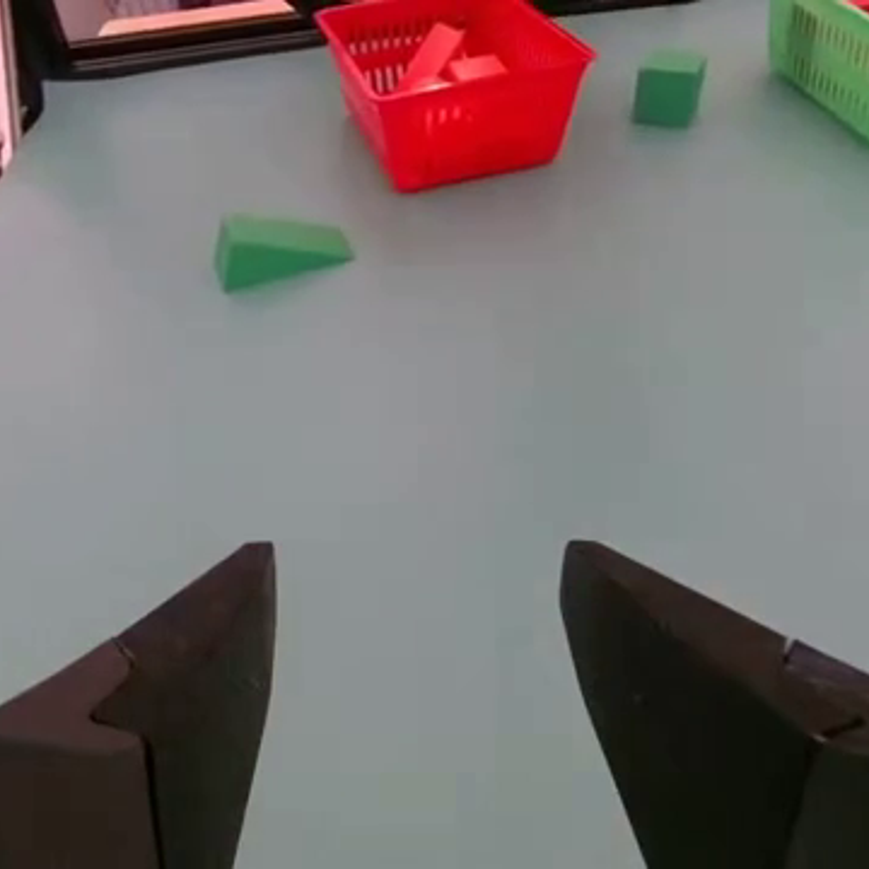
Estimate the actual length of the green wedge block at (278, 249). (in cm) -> That's around 6.0 centimetres.
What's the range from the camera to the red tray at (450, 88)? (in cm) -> Looks like 36.2 centimetres.
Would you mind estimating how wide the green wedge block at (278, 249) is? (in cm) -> I'd estimate 3.0 centimetres.
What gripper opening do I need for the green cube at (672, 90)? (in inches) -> 1.3 inches, roughly.
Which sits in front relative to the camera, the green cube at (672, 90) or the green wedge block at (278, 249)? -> The green wedge block, it seems.
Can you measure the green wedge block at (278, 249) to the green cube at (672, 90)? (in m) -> I get 0.234 metres.
